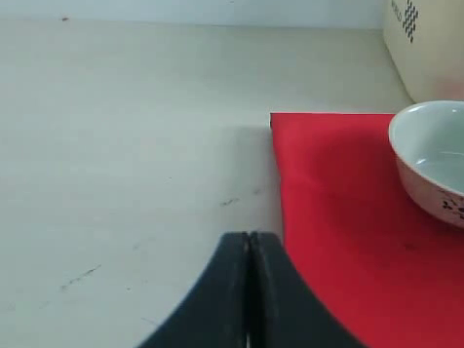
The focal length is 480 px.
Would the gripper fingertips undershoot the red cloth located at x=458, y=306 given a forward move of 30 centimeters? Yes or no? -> No.
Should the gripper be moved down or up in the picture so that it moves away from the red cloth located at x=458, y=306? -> Up.
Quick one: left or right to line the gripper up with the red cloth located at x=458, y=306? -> Right.
